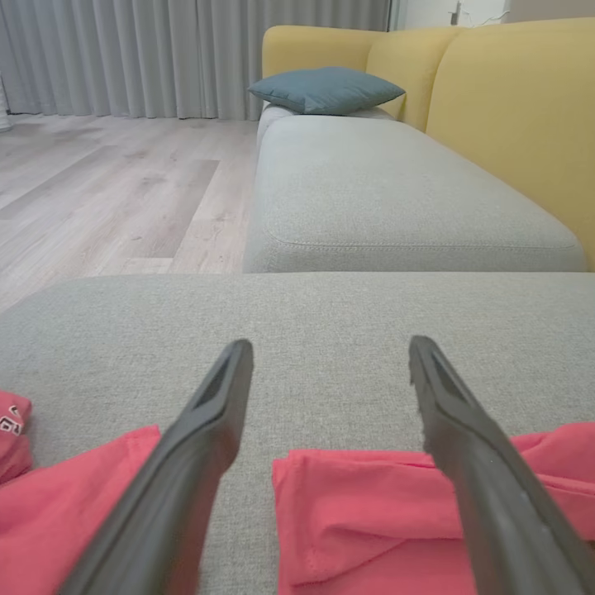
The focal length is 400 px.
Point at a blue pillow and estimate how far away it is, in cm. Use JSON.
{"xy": [326, 88], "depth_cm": 152.7}
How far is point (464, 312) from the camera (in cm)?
36.9
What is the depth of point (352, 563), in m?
0.183
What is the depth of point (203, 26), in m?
3.011
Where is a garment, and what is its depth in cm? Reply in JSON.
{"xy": [378, 512], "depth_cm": 18.7}
